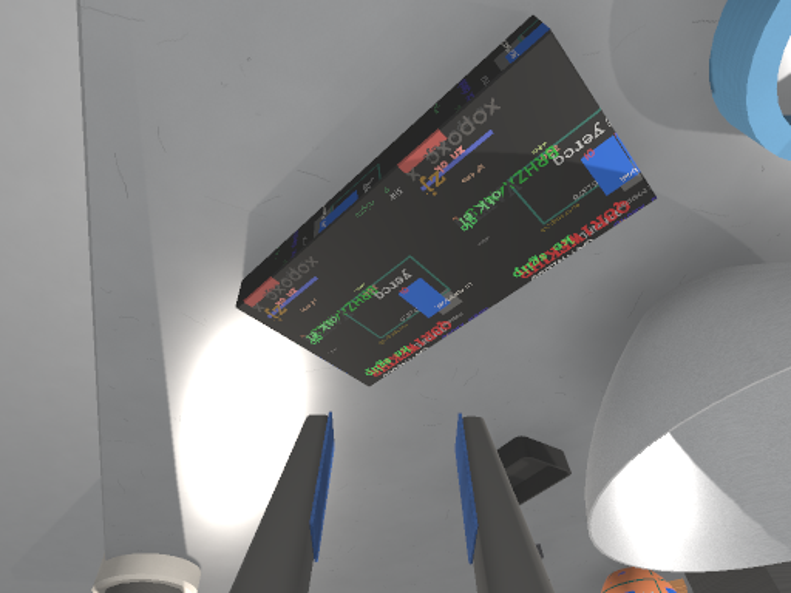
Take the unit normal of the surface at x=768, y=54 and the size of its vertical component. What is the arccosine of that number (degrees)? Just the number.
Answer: 0
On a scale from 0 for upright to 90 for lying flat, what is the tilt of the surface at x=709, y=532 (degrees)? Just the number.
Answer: 24
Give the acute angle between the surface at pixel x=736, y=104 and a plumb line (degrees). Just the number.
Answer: 0
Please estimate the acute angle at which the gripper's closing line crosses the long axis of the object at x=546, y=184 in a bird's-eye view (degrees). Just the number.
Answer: 43
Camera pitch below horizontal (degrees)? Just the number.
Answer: 48
